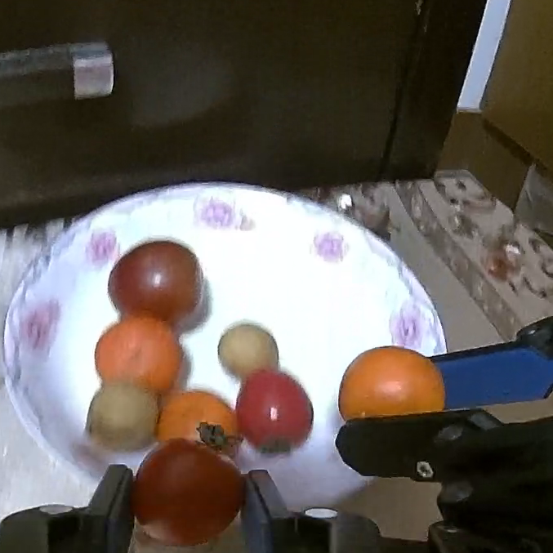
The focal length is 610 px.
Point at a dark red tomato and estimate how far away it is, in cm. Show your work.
Location: (189, 490)
Edges: (139, 468), (231, 522)
Apparent size = √((231 − 139)² + (522 − 468)²) = 107 px
True size ≈ 2.6 cm
Distance from the camera = focal length × true size ÷ apparent size = 610 × 2.6 ÷ 107 = 14.8 cm
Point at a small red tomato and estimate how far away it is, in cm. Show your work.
Location: (274, 413)
Edges: (274, 370), (274, 452)
Apparent size = 452 − 370 = 82 px
True size ≈ 3.1 cm
Distance from the camera = focal length × true size ÷ apparent size = 610 × 3.1 ÷ 82 = 23.1 cm
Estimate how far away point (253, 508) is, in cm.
12.8
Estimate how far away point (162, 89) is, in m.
0.289
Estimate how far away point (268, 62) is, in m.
0.294
